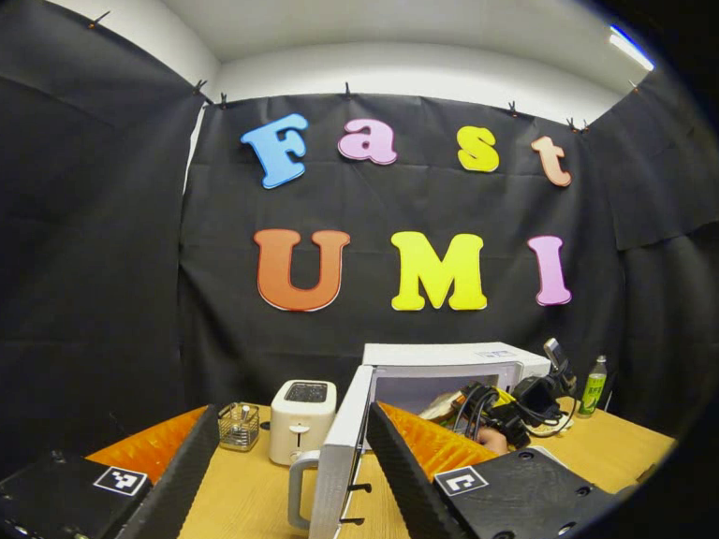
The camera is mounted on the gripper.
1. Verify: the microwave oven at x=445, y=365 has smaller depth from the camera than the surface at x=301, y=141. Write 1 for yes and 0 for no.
1
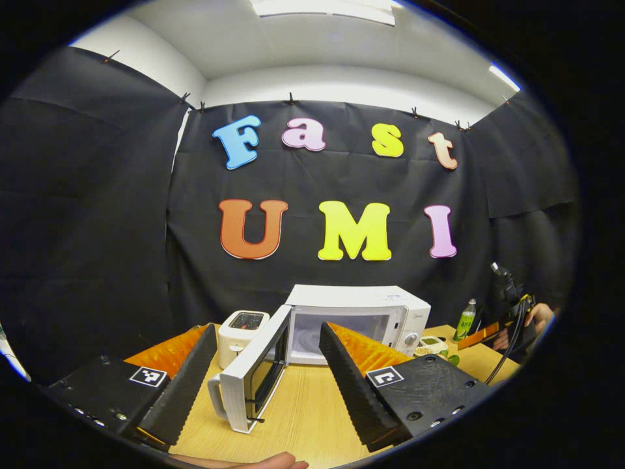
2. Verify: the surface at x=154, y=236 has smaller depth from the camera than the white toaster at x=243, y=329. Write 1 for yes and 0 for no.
0
